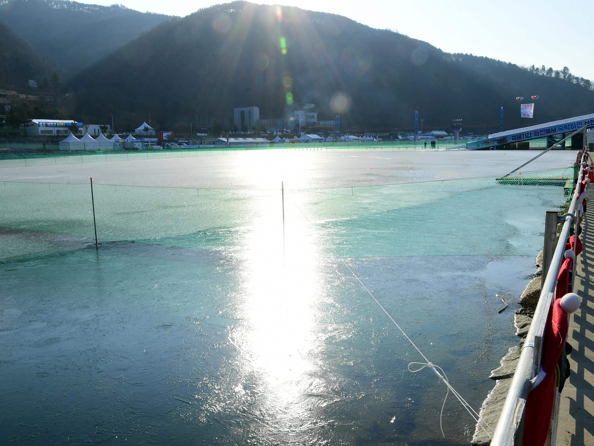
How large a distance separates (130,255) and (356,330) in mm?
5599

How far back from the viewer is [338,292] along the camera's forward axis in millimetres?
7036

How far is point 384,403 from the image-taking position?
13.6ft

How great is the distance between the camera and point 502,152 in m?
61.4

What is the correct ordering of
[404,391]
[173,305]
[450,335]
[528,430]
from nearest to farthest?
[528,430]
[404,391]
[450,335]
[173,305]

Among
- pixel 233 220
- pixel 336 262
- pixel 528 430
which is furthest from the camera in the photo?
pixel 233 220

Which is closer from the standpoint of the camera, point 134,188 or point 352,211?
point 352,211

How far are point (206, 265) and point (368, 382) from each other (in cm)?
489

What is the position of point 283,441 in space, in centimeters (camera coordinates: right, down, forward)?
(-10, 166, 368)

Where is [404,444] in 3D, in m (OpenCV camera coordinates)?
(0.80, 1.65, 3.59)

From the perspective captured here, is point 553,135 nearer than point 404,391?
No

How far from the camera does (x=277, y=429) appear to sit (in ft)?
12.5

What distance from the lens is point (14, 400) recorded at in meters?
4.36

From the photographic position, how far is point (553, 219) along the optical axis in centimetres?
413

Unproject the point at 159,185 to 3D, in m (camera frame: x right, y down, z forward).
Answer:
(-6.43, -1.75, 22.63)

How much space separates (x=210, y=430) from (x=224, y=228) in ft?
27.9

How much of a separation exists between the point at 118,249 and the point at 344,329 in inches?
245

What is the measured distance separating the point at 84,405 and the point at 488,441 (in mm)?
3347

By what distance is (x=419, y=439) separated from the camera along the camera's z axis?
11.9 ft

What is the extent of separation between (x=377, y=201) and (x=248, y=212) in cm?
432

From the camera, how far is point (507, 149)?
218 feet

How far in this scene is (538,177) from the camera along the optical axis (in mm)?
21933

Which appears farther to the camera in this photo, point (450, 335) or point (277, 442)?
point (450, 335)
